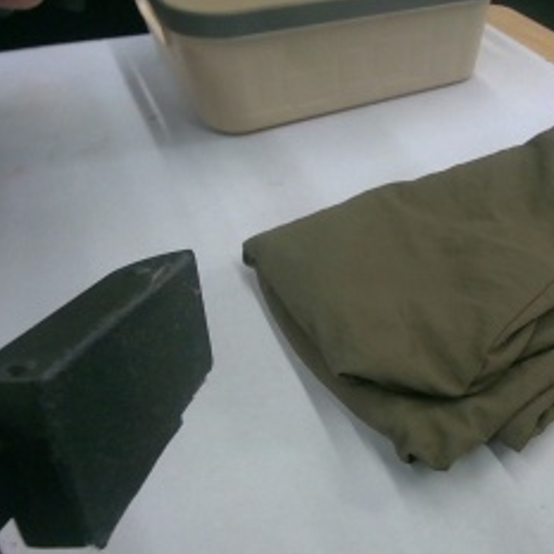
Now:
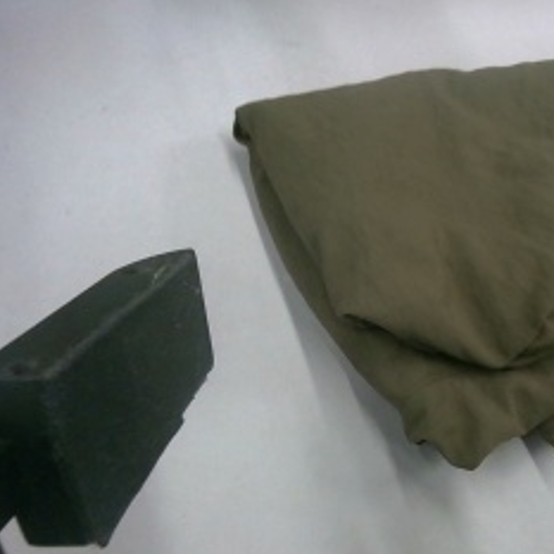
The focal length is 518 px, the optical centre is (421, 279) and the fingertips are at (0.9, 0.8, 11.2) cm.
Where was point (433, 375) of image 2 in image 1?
[412, 408]
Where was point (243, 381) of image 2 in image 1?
[274, 439]
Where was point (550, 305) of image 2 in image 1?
[488, 343]
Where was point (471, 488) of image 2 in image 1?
[455, 489]
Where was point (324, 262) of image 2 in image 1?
[320, 341]
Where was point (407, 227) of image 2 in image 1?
[378, 305]
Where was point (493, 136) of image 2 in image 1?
[437, 227]
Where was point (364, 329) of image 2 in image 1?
[357, 384]
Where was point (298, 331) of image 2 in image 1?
[310, 397]
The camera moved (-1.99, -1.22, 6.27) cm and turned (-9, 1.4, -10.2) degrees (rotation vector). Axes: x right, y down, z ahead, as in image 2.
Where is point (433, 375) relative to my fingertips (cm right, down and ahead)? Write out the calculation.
In image 1: (412, 408)
Lens distortion: small
With the camera's turn undone = (412, 408) rotated by (9, -1.4, 10.2) degrees = (385, 320)
Parallax in y = 320 - 375 = -55 px
Pixels from centre = 320 - 279 = 41 px
Depth = (focal length · move down - pixels from centre · move ahead) / parallax = (518 · (-1.22) - 41 · 6.27) / (-55) = (-631.96 - 257.07) / (-55) = -889.03 / (-55) = 16.2 cm
Right of the camera = (x - centre x) · depth / focal length = (433 - 421) · 16.2 / 518 = 0.4 cm
Down from the camera = (y - centre y) · depth / focal length = (375 - 279) · 16.2 / 518 = 3.0 cm
Offset = (right, down, depth) - fingertips = (0.4, 3.0, 16.2) - (0.9, 0.8, 11.2) = (-0.5, 2.2, 5.0) cm
Is that point where the fingertips would close? no
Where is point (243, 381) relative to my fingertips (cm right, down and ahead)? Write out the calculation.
In image 1: (274, 439)
Lens distortion: small
With the camera's turn undone = (274, 439) rotated by (9, -1.4, 10.2) degrees = (247, 326)
Parallax in y = 326 - 381 = -55 px
Pixels from centre = 326 - 279 = 47 px
Depth = (focal length · move down - pixels from centre · move ahead) / parallax = (518 · (-1.22) - 47 · 6.27) / (-55) = (-631.96 - 294.69) / (-55) = -926.65 / (-55) = 16.8 cm
Right of the camera = (x - centre x) · depth / focal length = (243 - 421) · 16.8 / 518 = -5.8 cm
Down from the camera = (y - centre y) · depth / focal length = (381 - 279) · 16.8 / 518 = 3.3 cm
Offset = (right, down, depth) - fingertips = (-5.8, 3.3, 16.8) - (0.9, 0.8, 11.2) = (-6.7, 2.5, 5.6) cm
Is that point where the fingertips would close? no
